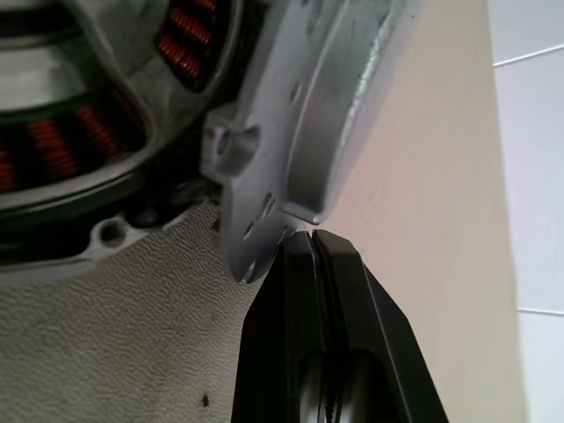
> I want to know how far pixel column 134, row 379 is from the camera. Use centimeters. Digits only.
8
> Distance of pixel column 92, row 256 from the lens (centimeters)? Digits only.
7
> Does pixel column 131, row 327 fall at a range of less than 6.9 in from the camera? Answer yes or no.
Yes
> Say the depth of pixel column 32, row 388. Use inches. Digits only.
3
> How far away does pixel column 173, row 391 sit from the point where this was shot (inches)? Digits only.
4
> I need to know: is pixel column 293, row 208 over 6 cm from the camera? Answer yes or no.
Yes
